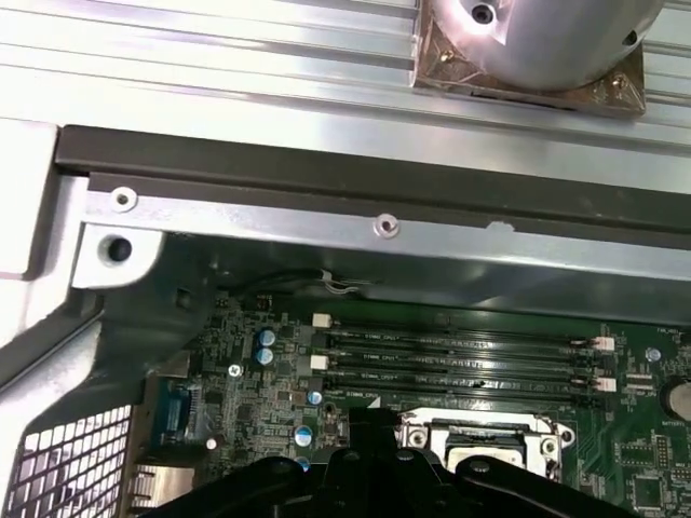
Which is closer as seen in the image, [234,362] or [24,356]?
[24,356]

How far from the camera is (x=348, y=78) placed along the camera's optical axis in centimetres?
28.1

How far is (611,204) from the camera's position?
0.086 metres

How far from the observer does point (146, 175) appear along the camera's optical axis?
82 mm

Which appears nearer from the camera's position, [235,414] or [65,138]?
[65,138]

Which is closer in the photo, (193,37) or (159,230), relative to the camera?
(159,230)

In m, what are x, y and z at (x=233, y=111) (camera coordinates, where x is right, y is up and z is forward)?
(-0.068, 0.096, 0.268)

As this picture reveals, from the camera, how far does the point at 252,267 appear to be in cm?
16.6

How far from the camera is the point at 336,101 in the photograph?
277mm

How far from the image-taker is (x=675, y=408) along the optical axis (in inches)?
8.94

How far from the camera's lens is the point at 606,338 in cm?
21.8

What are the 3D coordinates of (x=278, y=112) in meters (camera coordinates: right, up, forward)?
(-0.041, 0.096, 0.271)

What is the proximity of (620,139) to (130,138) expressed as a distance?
316 mm

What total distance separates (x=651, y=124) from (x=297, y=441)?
12.17 inches

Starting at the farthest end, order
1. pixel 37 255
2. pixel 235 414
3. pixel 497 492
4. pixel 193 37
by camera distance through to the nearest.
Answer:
pixel 193 37 → pixel 235 414 → pixel 497 492 → pixel 37 255

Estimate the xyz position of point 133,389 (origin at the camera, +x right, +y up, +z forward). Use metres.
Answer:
(-0.086, -0.051, 0.175)

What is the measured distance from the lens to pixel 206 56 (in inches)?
10.76

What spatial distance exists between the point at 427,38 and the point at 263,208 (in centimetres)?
25.3

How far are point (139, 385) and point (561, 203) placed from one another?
17.5 cm

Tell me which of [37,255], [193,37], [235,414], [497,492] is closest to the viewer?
[37,255]

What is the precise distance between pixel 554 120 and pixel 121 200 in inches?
11.45

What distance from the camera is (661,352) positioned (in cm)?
23.9

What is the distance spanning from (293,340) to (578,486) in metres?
0.167
